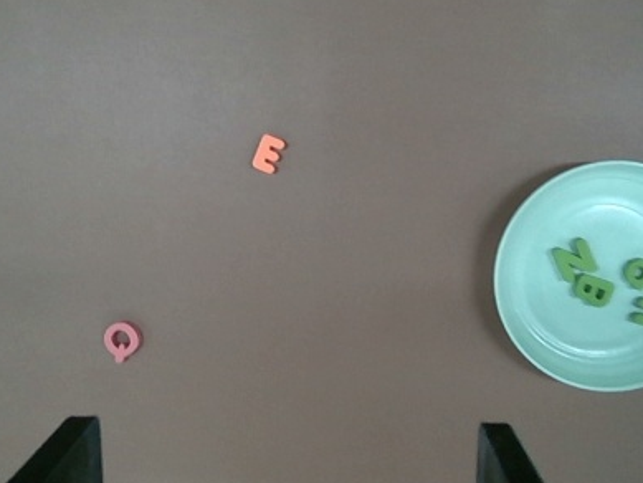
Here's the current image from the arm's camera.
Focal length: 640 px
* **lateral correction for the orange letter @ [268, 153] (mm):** left by 45
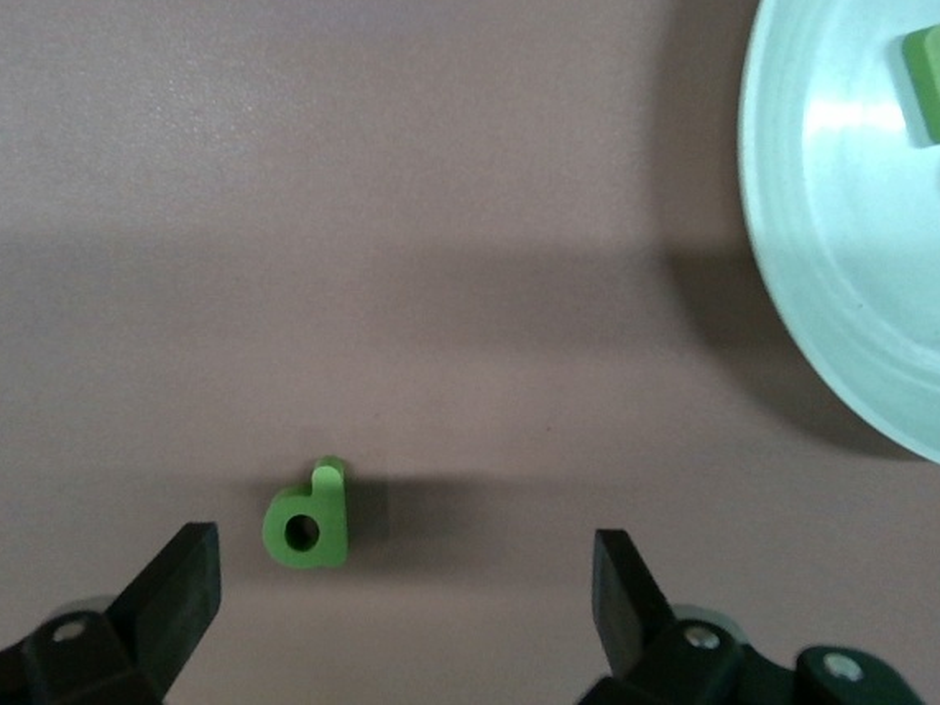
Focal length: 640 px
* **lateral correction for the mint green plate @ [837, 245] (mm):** right by 119
